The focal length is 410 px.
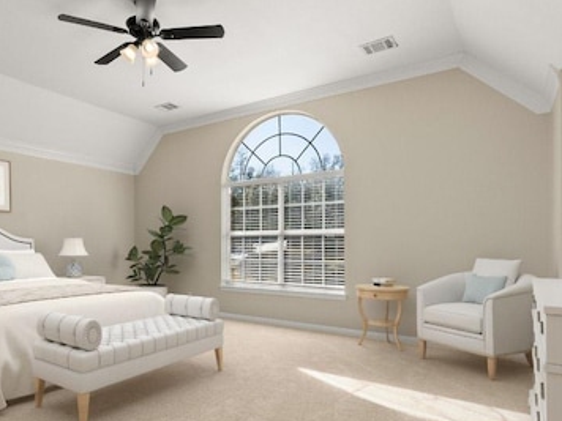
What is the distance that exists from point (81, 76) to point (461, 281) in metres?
4.67

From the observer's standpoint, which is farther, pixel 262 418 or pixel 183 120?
pixel 183 120

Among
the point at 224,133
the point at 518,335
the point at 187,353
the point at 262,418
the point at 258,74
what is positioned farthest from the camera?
the point at 224,133

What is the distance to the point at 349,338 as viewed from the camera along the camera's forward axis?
5017 mm

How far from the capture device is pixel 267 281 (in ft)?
19.5

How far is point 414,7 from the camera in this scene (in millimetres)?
3816

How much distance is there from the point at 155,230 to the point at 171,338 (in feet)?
13.5

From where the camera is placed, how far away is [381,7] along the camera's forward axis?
3.77m

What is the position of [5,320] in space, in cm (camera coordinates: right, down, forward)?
(-194, 77, 253)

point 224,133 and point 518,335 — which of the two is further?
point 224,133

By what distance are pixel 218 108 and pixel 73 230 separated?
288 cm

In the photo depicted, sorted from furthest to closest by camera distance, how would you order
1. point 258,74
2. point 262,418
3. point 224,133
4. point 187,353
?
point 224,133 > point 258,74 > point 187,353 > point 262,418

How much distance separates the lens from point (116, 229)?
660 cm

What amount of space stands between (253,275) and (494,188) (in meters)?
3.07

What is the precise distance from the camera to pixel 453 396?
126 inches

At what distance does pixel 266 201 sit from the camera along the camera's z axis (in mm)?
6041

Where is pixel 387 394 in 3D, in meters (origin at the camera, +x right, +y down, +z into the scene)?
(0.75, 1.37, 3.15)

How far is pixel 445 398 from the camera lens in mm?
3164

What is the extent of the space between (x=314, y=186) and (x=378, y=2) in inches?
97.0

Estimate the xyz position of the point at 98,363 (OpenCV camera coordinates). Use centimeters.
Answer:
(-114, 96, 233)

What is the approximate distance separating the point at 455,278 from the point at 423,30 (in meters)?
2.35

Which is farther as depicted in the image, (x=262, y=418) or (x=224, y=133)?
(x=224, y=133)

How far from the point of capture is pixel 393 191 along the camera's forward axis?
5109 millimetres
